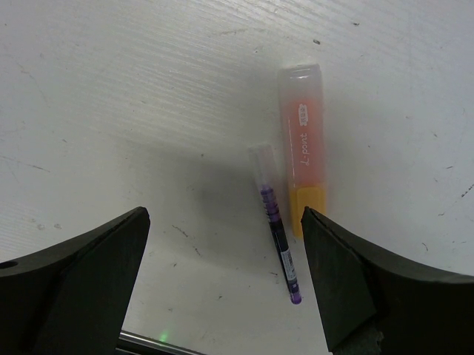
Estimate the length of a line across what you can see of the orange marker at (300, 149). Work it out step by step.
True size: about 2.5 cm
Edges: (284, 151), (323, 148)
Size in pixels = sqrt((323 - 284)^2 + (151 - 148)^2) = 39 px
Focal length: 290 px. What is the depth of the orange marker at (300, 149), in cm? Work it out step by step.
Distance from the camera = focal length * true size / size in pixels = 290 * 2.5 / 39 = 18.6 cm
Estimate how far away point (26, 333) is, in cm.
6.7
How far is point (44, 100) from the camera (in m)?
0.188
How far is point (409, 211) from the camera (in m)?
0.206
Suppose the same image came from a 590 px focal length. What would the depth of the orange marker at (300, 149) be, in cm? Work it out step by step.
Distance from the camera = focal length * true size / size in pixels = 590 * 2.5 / 39 = 37.8 cm
